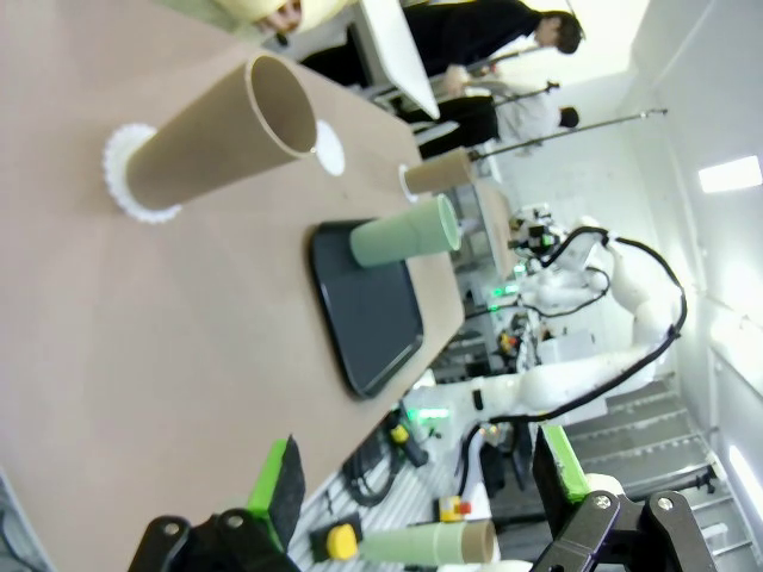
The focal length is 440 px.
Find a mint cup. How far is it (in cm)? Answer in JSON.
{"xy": [422, 231], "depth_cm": 63.6}
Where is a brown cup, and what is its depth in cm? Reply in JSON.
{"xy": [250, 125], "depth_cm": 26.3}
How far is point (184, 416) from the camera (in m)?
0.34
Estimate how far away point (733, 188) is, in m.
2.51
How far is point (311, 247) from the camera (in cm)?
57.2
